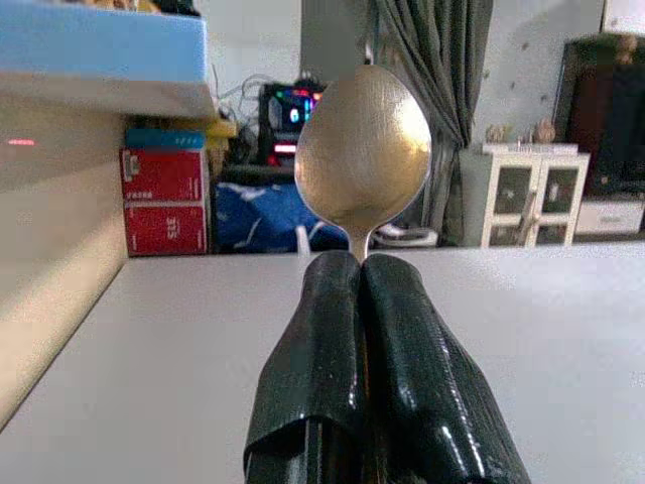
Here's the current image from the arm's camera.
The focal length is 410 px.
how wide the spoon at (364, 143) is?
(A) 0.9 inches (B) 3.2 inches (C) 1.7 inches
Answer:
(C)
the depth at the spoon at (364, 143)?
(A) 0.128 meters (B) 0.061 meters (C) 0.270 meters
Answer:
(A)
